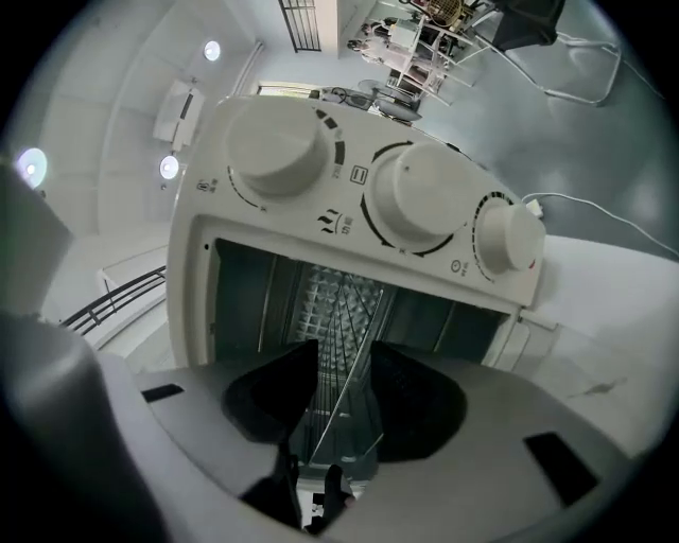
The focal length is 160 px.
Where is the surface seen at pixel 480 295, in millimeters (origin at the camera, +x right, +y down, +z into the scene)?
(86, 18, 82)

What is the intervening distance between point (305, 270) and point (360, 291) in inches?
4.95

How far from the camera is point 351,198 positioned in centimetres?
6.4

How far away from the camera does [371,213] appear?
0.066m

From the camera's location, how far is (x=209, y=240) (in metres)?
0.069

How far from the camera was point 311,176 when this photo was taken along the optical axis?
0.059 metres

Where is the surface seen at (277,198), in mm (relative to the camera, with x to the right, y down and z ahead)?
(-28, -29, 63)

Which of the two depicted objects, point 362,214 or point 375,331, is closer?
point 362,214

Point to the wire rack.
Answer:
[342,303]

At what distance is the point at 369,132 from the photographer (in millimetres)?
60

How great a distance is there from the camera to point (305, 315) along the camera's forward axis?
343 millimetres

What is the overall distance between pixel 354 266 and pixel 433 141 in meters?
0.077

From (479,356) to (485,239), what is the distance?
11.8 centimetres

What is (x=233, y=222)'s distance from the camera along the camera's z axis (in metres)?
0.064

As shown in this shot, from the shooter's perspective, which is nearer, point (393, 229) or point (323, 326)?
point (393, 229)

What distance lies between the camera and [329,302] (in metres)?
0.344

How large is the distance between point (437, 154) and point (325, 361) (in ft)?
1.403
